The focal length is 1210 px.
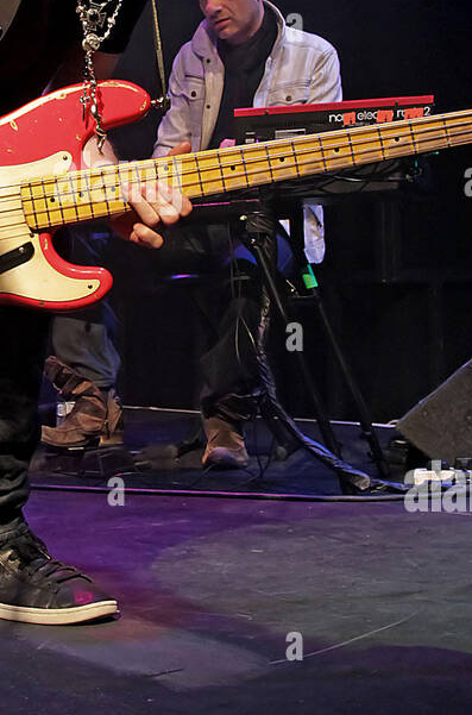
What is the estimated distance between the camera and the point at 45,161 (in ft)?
7.77

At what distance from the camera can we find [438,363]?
6.29 m

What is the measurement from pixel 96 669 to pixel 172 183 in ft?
3.06

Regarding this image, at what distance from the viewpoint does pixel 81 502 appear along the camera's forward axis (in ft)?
12.8

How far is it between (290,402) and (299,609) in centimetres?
404

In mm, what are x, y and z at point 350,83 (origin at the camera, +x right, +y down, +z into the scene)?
(640, -1533, 6734)

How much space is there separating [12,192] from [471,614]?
4.12 feet

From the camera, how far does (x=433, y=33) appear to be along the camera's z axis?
653 centimetres

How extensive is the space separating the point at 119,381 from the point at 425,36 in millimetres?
2640

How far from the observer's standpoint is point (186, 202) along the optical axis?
7.86 ft

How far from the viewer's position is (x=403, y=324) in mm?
6429

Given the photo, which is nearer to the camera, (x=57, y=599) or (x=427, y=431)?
(x=57, y=599)

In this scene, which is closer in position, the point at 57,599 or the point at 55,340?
the point at 57,599

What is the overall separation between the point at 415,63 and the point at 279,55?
124cm

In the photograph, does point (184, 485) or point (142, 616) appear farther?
point (184, 485)

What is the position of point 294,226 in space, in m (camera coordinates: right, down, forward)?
(0.23, -0.53, 4.90)

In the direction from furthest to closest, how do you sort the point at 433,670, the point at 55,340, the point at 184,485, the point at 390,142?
the point at 55,340 → the point at 184,485 → the point at 390,142 → the point at 433,670

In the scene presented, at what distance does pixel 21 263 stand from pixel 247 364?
2.38 m

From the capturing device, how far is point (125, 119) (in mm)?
2400

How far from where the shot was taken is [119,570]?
295cm

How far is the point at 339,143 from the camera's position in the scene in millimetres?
2724

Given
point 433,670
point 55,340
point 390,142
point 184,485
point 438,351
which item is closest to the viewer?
point 433,670

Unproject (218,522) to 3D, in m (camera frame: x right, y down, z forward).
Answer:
(-0.06, 0.47, 3.56)
